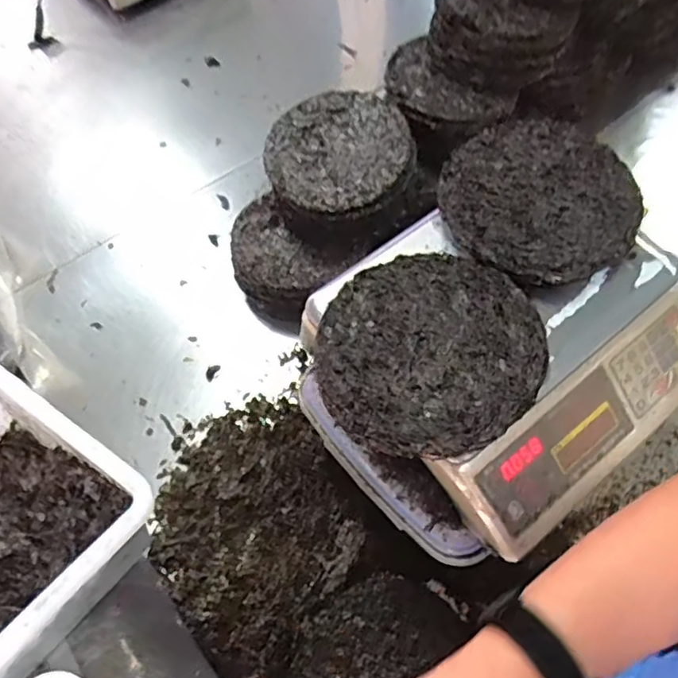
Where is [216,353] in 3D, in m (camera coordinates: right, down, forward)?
(-0.186, 0.027, 0.943)

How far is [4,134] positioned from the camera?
1.310 metres

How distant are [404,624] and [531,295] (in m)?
0.404

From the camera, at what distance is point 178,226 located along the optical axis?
1.094 m

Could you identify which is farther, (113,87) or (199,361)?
(113,87)

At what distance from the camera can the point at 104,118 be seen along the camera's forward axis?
51.57 inches

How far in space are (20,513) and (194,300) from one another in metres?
0.466

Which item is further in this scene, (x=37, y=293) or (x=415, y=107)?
(x=37, y=293)

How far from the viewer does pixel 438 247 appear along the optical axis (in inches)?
25.14

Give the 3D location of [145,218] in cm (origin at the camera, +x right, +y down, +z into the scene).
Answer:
(-33.4, -20.4, 112.1)

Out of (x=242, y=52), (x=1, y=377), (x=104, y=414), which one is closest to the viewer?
(x=1, y=377)

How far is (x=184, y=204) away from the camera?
112.1 centimetres

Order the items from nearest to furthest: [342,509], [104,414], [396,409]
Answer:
1. [396,409]
2. [342,509]
3. [104,414]

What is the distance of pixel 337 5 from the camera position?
4.757 feet

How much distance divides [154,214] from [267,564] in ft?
2.188

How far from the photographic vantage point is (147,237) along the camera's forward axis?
1091 millimetres

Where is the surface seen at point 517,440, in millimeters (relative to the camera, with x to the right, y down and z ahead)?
(173, 99, 552)

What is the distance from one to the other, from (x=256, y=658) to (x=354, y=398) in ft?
1.227

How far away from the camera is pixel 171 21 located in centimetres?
138.6

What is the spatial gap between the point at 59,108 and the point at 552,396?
1200mm

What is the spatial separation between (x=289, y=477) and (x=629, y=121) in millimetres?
964

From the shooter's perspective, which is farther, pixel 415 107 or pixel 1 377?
pixel 415 107

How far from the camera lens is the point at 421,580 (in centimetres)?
72.0
